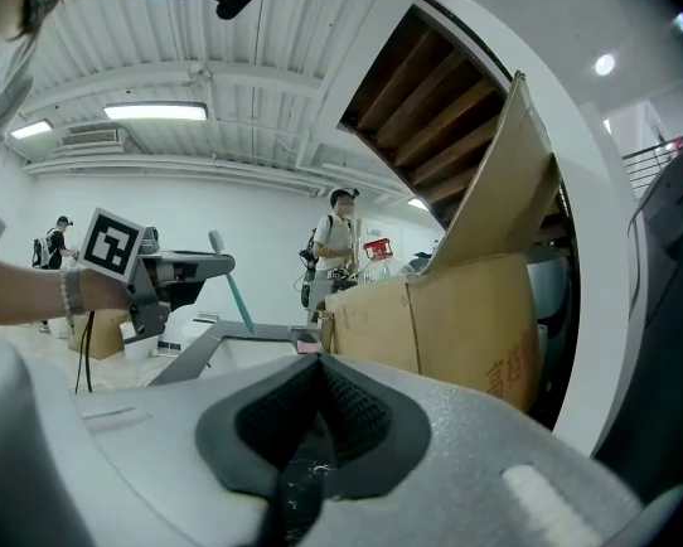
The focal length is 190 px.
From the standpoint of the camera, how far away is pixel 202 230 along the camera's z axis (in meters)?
2.118

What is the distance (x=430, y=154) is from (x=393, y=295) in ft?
5.864

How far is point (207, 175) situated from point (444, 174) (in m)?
2.859

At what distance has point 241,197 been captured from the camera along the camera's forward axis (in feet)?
7.647

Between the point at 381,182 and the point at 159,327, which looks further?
the point at 381,182

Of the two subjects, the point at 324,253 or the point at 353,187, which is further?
the point at 353,187

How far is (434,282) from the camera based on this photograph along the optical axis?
27.5cm

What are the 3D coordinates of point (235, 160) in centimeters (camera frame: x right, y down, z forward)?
(-150.4, -162.8, 221.5)

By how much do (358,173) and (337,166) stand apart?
0.981ft

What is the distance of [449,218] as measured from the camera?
1890mm

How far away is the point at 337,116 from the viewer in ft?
4.618

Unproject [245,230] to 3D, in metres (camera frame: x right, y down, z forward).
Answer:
(-1.310, -0.592, 2.353)

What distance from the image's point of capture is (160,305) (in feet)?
0.557

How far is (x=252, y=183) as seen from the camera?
2.279 metres

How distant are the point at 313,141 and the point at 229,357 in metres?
2.056

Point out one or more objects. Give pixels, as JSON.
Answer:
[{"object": "toothbrush", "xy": [233, 300]}]

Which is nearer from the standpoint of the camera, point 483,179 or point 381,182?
point 483,179

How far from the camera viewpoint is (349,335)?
513 mm
